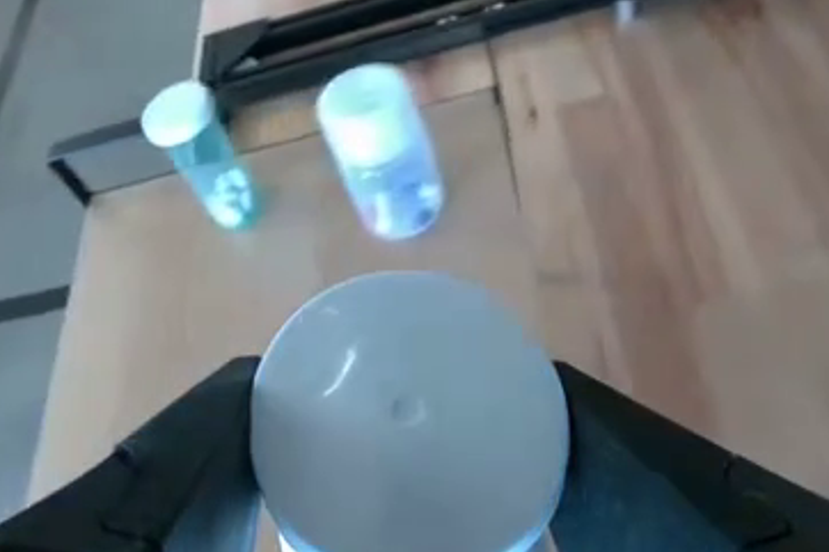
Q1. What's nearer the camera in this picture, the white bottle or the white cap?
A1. white cap

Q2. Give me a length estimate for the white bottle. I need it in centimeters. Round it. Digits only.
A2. 7

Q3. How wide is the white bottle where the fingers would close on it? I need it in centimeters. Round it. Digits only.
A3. 3

